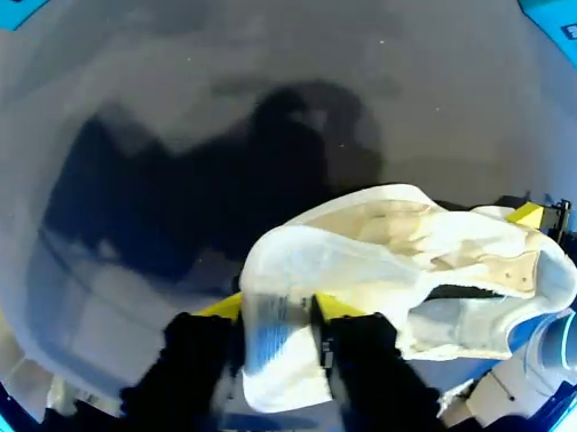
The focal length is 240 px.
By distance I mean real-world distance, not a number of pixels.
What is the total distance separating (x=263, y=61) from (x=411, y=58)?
0.12 m

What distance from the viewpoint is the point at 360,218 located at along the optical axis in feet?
0.54

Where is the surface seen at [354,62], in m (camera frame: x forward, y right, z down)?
(0.145, 0.049, -0.111)

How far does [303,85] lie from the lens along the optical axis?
14.9 centimetres

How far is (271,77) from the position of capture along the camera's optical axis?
5.74 inches

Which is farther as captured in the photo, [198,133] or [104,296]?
[104,296]

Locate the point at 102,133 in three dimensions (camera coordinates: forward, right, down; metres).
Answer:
(0.145, -0.151, -0.065)

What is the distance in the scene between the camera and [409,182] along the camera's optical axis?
172 millimetres

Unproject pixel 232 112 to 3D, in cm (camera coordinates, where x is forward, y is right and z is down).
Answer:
(15.1, -3.8, -7.0)

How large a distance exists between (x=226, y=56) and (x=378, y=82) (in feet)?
0.37

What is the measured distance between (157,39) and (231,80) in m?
0.08

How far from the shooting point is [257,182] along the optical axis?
16.5 cm

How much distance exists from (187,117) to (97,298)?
209 mm

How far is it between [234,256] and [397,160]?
0.14 m

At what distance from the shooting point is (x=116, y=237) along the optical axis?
170 millimetres

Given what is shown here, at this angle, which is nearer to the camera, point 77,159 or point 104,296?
point 77,159

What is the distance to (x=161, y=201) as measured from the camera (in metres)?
0.16

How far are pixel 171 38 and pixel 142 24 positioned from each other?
37 millimetres

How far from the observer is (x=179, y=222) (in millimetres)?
169

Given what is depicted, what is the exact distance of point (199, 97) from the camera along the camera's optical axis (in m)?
0.15

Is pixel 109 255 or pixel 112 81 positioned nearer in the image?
pixel 112 81
